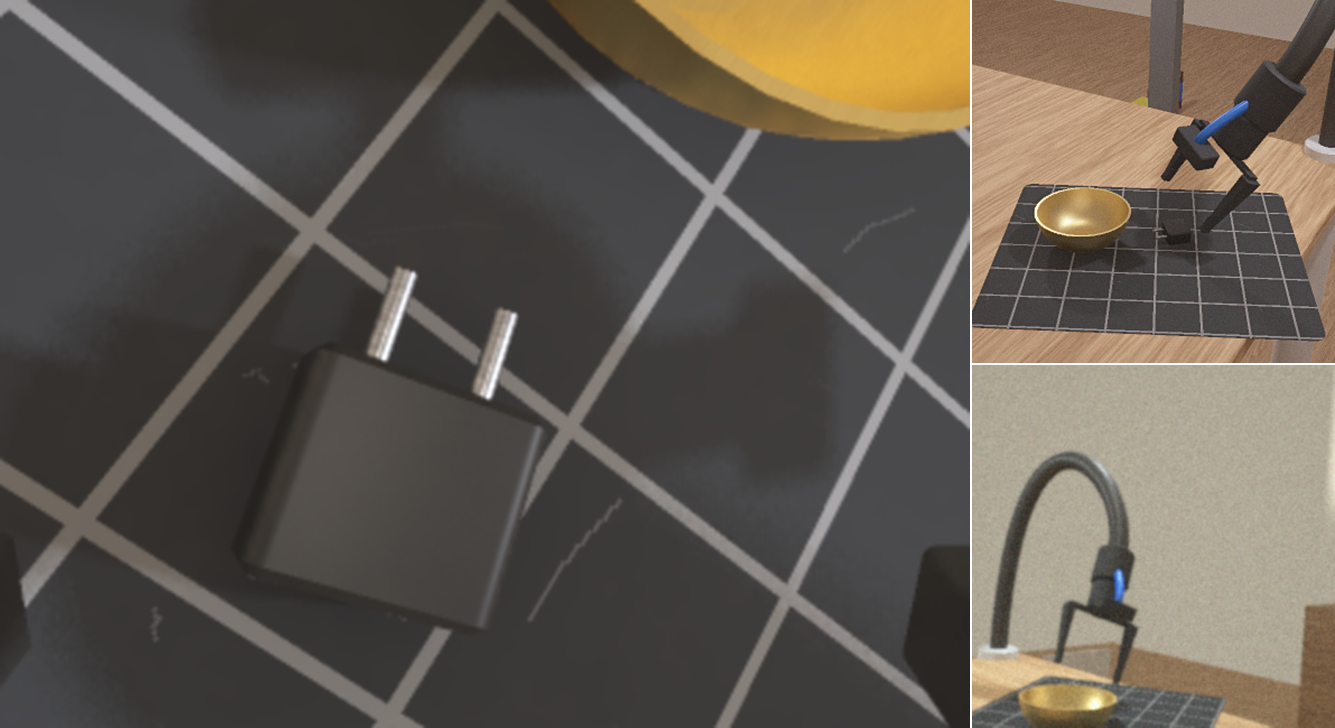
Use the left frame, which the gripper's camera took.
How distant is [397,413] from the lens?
136 millimetres

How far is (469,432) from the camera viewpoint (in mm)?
140

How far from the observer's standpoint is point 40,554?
0.14m

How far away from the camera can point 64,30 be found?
0.15m

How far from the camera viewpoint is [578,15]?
0.14 metres

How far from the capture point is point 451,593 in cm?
13.7

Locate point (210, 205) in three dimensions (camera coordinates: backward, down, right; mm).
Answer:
(-151, -27, -46)

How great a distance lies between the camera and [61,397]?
142 millimetres

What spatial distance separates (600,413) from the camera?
0.17 m

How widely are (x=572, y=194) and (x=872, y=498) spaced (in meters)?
0.09

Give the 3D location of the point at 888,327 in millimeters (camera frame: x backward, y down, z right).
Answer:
(-197, -8, 91)

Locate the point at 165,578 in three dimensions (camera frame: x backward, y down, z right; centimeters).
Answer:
(-14.4, 3.4, -5.0)

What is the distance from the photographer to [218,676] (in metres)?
0.15
